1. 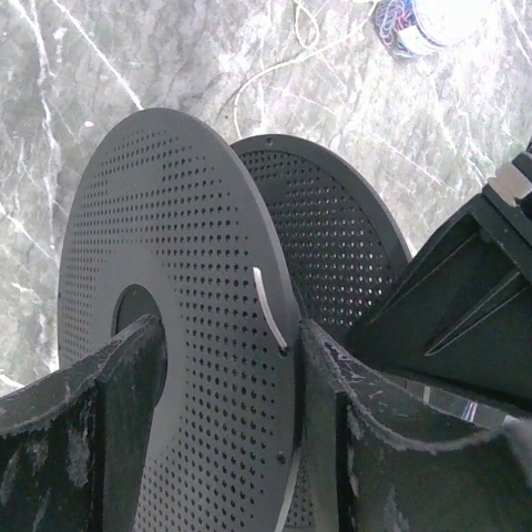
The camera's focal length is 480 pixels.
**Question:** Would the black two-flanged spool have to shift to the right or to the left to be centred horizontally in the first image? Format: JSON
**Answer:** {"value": "right"}

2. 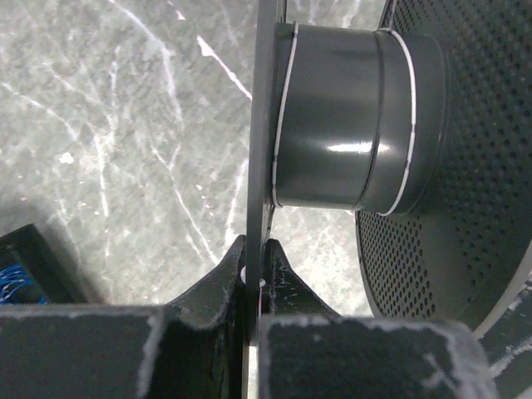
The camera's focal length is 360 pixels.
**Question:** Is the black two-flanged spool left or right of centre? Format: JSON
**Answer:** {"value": "right"}

